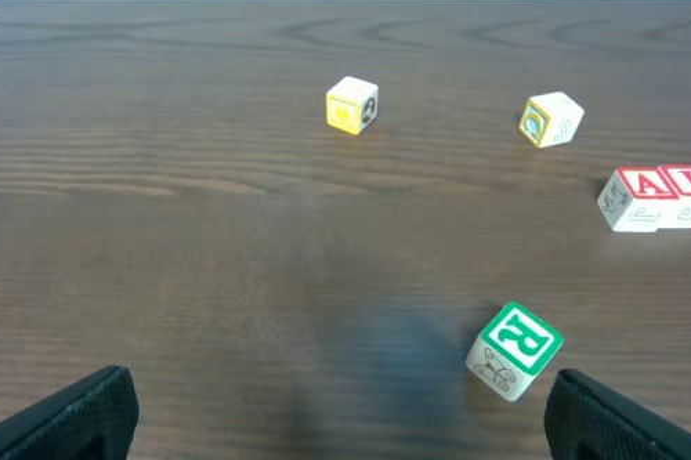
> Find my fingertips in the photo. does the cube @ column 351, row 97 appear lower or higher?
Higher
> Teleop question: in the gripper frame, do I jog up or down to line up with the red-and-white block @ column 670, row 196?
Down
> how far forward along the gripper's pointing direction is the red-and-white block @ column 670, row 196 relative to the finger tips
~186 millimetres
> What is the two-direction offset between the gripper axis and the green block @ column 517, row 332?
85 millimetres to the right, 61 millimetres down
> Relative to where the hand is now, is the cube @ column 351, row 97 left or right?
Right
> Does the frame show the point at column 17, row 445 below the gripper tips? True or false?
True
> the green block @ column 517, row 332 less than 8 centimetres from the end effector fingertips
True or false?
False
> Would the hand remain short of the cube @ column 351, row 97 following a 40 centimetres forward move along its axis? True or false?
False
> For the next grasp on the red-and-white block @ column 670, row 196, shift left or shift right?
Right
